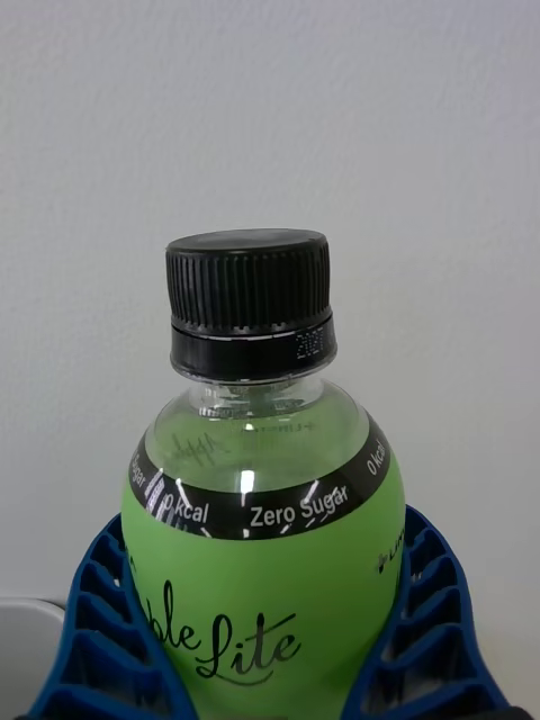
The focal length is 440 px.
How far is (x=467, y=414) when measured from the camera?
0.655 ft

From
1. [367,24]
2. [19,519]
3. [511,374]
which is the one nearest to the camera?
[367,24]

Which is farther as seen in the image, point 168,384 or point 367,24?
point 168,384

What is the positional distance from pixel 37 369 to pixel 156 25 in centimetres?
16.0

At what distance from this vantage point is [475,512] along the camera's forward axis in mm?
214

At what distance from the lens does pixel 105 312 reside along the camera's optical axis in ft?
0.671

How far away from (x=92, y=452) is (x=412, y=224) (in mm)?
191

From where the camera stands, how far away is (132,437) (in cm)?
22.6

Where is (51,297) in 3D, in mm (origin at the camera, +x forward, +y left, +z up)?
(204, 100, 31)

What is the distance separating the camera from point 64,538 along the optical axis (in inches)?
10.43

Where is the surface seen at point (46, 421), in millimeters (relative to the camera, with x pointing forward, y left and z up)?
(230, 114, -30)

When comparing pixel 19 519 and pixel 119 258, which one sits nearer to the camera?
pixel 119 258

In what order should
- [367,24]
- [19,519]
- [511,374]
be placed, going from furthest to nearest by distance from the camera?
[19,519] → [511,374] → [367,24]

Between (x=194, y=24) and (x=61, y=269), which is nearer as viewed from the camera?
(x=194, y=24)

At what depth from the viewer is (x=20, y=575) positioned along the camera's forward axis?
11.34 inches

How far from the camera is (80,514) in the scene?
9.97 inches

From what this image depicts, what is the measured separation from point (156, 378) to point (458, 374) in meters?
0.139

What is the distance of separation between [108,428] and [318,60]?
189 millimetres

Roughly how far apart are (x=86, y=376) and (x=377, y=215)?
0.505 feet

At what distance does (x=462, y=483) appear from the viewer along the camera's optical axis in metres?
0.210

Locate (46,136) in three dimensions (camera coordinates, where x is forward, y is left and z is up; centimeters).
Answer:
(18.5, 9.3, 9.6)

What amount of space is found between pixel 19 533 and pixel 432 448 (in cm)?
24.8

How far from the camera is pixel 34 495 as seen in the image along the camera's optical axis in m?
0.253
